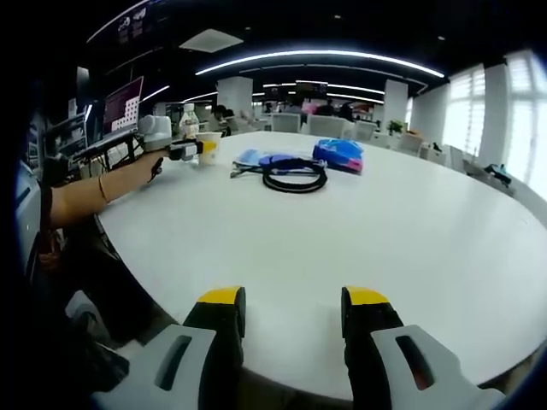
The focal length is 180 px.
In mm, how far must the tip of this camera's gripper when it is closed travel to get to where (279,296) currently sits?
27

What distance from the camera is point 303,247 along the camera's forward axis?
193 millimetres

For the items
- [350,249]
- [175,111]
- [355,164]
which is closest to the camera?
[350,249]

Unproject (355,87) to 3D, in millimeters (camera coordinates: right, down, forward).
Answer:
(2047, -3692, 4279)

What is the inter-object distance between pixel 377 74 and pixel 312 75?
2045mm

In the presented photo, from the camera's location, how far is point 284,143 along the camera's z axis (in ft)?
2.552

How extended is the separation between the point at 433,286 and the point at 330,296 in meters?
0.122

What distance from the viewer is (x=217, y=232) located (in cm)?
20.6

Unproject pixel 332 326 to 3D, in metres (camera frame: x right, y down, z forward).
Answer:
(0.034, 0.089, 0.113)

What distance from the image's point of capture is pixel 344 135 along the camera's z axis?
2.045 metres

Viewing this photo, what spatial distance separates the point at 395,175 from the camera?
0.474m

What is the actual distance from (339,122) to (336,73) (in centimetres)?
389.8

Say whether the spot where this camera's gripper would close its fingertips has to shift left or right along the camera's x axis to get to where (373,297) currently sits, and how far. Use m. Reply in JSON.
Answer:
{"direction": "right", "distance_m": 0.038}

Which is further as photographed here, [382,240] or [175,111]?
[175,111]

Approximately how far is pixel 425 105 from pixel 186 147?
6000mm

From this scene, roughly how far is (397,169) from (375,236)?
0.457m

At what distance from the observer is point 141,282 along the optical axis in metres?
0.124

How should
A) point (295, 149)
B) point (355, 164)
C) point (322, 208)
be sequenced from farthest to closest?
1. point (295, 149)
2. point (355, 164)
3. point (322, 208)

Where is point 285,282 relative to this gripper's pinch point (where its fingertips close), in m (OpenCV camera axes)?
(-0.013, 0.009, 0.024)

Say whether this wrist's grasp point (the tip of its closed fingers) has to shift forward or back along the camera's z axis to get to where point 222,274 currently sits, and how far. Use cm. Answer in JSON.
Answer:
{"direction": "forward", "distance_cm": 2.5}

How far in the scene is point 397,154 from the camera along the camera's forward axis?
881mm

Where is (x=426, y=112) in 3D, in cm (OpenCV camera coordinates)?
(396.6, -278.3, 345.9)

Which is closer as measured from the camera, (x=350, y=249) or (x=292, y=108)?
(x=350, y=249)

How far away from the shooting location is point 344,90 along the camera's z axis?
4.417 m

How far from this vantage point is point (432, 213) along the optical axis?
0.275 metres

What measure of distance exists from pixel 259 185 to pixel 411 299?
300mm

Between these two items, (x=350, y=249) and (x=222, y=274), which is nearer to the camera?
(x=222, y=274)
